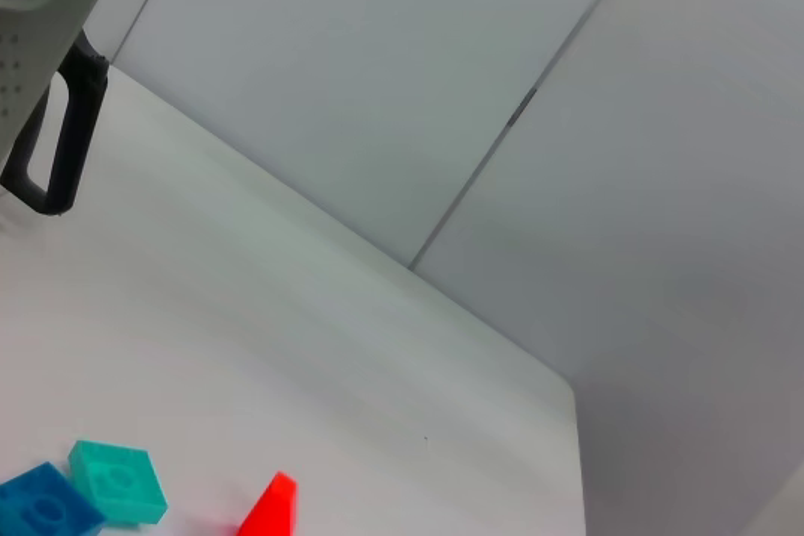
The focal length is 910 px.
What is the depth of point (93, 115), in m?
0.481
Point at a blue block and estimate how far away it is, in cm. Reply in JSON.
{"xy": [38, 505], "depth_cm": 31.3}
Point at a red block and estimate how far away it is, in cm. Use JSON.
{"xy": [274, 499], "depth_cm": 36.8}
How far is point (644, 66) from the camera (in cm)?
84.8
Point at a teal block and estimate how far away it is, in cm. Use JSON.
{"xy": [114, 477], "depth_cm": 34.8}
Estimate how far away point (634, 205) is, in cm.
86.0
